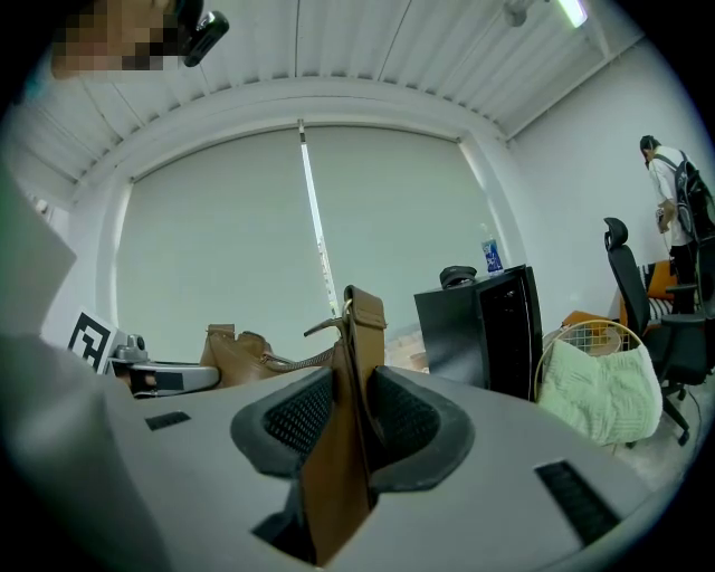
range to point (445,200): 1.266 m
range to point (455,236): 1.230 m
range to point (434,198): 1.240 m
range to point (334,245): 1.015 m
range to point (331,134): 1.136 m
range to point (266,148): 1.007 m
